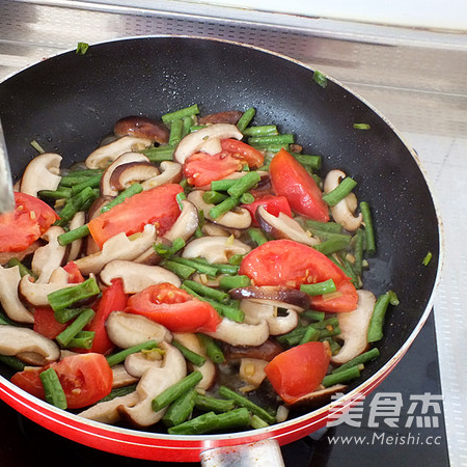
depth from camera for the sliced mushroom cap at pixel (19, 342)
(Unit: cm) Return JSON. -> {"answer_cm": 48.1}
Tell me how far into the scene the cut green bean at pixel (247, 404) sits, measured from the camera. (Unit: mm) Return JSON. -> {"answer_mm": 477}
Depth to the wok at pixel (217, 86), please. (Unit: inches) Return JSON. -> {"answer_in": 24.4}
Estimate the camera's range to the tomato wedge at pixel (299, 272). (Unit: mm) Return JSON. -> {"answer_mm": 510}
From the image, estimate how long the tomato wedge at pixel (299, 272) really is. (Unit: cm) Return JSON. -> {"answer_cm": 6.6}
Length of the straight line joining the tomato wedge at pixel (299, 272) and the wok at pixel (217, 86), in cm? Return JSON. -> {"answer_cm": 16.6}
